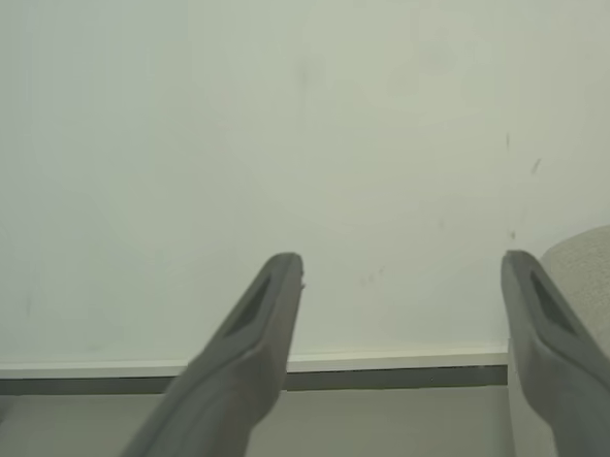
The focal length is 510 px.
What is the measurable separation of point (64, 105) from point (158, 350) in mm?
392

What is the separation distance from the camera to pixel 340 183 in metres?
0.651

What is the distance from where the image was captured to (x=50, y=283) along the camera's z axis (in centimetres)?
86.8

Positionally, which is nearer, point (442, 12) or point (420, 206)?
point (442, 12)

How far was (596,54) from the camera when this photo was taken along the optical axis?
0.494m

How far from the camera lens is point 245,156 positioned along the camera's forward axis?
67.5cm

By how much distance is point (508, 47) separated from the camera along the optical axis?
0.522m

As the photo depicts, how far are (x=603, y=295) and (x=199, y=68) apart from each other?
0.518m

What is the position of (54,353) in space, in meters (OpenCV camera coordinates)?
(-0.420, 0.214, 0.941)

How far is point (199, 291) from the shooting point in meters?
0.794

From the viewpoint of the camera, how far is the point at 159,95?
2.213ft

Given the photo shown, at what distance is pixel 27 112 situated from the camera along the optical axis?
74.2 cm

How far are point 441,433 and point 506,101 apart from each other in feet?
1.508

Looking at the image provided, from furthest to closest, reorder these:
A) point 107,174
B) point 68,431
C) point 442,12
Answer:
point 68,431 → point 107,174 → point 442,12

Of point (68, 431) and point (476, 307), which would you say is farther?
point (68, 431)

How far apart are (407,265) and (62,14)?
516 mm

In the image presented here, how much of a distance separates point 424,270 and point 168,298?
1.299 feet

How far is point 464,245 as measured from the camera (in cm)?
63.4

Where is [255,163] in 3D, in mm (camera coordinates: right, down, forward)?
(-61, -84, 675)

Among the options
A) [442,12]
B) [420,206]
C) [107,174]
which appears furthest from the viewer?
[107,174]

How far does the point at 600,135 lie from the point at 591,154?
0.076 feet

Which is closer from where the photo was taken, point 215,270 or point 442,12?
point 442,12

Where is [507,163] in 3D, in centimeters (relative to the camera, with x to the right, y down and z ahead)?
(24.1, -8.1, 57.3)
